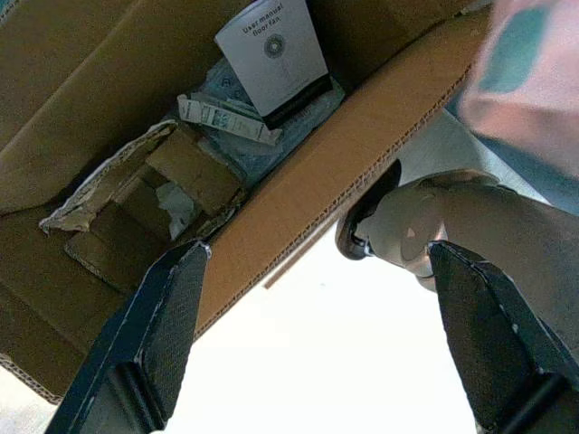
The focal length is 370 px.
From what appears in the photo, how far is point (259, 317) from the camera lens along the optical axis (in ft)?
2.149

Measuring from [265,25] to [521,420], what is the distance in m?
0.472

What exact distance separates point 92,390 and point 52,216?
1.405 ft

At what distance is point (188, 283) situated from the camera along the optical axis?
0.090m

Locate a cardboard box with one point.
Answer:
[298, 194]

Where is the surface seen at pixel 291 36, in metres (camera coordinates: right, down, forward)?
(0.000, -0.230, 0.468)

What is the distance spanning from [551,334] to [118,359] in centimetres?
8.1

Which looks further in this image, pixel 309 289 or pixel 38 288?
pixel 309 289

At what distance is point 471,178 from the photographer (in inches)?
10.62

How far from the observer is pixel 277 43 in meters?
0.467

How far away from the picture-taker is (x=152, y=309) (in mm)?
74

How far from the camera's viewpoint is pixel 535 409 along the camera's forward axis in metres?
0.067

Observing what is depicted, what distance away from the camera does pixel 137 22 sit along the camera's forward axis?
28.9 centimetres

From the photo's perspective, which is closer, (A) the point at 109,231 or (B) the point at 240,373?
(A) the point at 109,231

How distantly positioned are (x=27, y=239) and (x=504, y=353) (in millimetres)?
461

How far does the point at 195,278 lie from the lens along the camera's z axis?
98 millimetres

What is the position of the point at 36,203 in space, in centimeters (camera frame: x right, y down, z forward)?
(-30.2, -1.4, 43.2)

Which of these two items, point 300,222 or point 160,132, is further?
point 160,132
